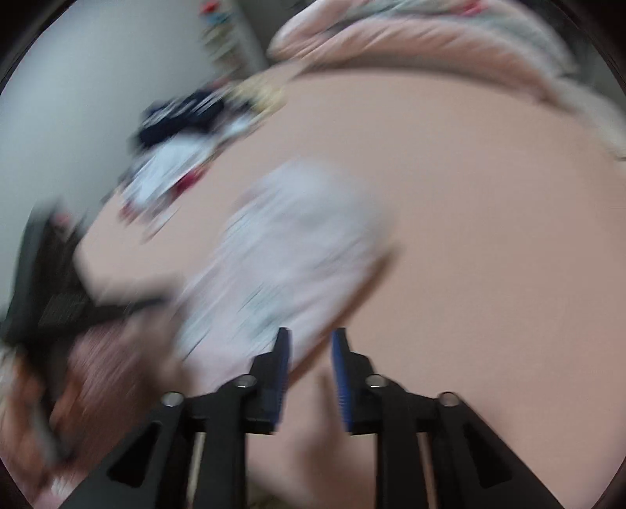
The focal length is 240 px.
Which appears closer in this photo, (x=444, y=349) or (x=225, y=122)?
(x=444, y=349)

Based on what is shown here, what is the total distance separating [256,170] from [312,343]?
11.12 inches

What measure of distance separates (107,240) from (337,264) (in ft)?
2.000

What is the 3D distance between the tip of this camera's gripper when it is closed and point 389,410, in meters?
0.071

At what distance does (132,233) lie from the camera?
1.283 feet

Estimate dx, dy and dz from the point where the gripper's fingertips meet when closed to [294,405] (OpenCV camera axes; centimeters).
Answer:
(-1.2, 5.7, 2.3)

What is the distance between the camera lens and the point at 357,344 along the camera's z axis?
6.48 inches

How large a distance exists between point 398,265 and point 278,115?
448 mm

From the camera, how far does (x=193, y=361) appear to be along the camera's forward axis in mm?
189

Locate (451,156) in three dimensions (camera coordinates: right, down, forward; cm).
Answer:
(17.1, -14.2, 23.2)

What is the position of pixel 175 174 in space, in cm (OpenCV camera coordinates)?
(-26.1, -19.1, 38.6)

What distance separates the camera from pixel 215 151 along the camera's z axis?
1.360 feet

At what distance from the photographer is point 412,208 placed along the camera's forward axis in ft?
0.698

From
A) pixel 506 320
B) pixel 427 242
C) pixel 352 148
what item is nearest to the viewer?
pixel 506 320

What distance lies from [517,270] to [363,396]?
0.174 m

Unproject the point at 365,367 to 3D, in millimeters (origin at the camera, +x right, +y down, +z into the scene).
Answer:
(21, 37, 88)

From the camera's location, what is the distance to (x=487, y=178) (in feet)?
0.652

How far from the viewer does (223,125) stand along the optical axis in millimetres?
423

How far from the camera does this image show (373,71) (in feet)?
1.571

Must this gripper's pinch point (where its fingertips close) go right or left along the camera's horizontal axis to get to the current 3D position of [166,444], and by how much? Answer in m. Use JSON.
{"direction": "left", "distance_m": 0.041}

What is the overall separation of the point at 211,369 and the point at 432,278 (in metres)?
0.193

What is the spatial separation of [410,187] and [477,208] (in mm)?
75

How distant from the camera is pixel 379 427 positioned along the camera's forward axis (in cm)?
6.1

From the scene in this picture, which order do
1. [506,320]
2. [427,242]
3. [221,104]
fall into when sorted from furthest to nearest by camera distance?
[221,104] > [427,242] > [506,320]

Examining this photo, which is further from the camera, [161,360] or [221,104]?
[221,104]

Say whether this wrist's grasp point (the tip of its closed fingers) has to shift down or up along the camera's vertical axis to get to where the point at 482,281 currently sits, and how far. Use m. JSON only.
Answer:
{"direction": "up", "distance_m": 0.030}

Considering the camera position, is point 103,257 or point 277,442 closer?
point 277,442
